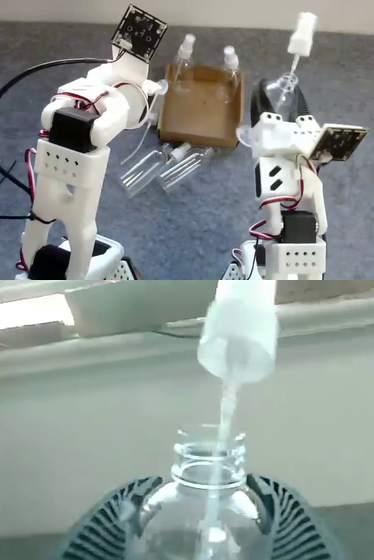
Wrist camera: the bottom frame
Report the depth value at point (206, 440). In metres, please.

0.107 metres

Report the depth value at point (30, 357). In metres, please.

0.465 metres

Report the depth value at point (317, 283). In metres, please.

0.431 metres

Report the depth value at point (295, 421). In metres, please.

0.458 metres

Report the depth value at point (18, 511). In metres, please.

0.572 metres

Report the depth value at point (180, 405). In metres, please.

0.475 metres

